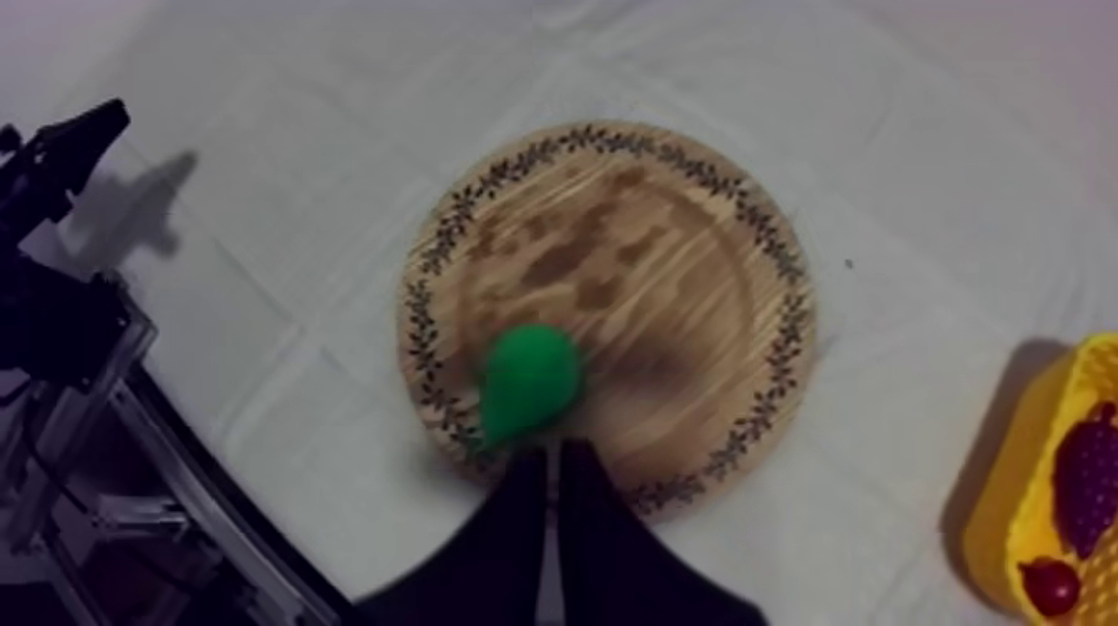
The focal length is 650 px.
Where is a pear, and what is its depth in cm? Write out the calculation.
Location: (531, 380)
Edge pixels: (478, 385), (577, 397)
Size in pixels = sqrt((577 - 478)^2 + (397 - 385)^2) = 100 px
True size ≈ 6.6 cm
Distance = focal length * true size / size in pixels = 650 * 6.6 / 100 = 42.9 cm
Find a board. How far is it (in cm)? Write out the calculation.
Location: (666, 267)
Edge pixels: (408, 260), (812, 366)
Size in pixels = sqrt((812 - 408)^2 + (366 - 260)^2) = 418 px
True size ≈ 30.7 cm
Distance = focal length * true size / size in pixels = 650 * 30.7 / 418 = 47.7 cm
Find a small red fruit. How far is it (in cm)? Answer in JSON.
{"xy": [1048, 585], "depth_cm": 37.6}
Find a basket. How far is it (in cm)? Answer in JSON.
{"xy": [999, 501], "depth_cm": 36.6}
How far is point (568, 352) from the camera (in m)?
0.42
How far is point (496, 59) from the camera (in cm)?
53.1
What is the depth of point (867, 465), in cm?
43.1
